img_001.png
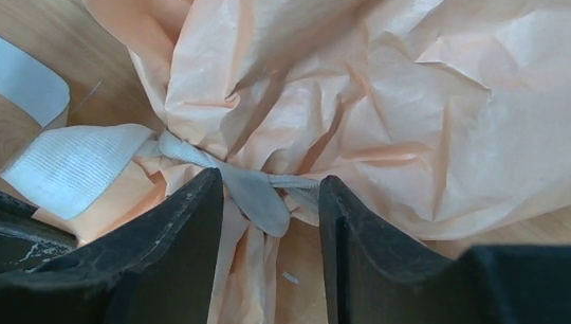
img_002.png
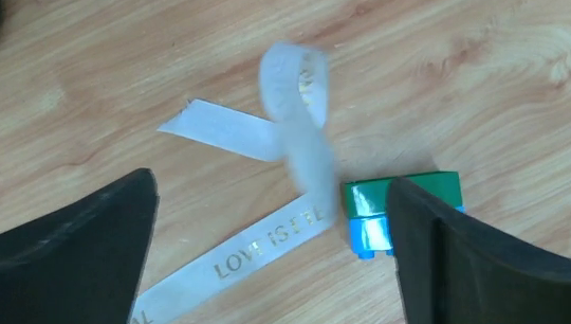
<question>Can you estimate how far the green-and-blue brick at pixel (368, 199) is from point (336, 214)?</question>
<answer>Around 3.7 cm</answer>
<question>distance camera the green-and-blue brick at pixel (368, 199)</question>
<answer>Around 25.2 cm</answer>
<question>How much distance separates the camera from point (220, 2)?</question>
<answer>Around 28.8 cm</answer>
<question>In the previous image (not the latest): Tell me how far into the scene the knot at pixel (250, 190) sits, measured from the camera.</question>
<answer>Around 15.3 cm</answer>
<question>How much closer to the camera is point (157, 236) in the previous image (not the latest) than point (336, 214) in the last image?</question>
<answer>19.3 cm</answer>
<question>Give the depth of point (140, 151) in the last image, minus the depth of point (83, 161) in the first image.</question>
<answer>15.1 cm</answer>
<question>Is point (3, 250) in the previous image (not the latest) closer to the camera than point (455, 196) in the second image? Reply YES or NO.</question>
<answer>YES</answer>
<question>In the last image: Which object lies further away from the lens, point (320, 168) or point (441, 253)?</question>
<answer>Point (320, 168)</answer>
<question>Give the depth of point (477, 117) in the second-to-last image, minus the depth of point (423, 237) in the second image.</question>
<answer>3.4 cm</answer>
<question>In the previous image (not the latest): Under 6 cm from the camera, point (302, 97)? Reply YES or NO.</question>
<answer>NO</answer>
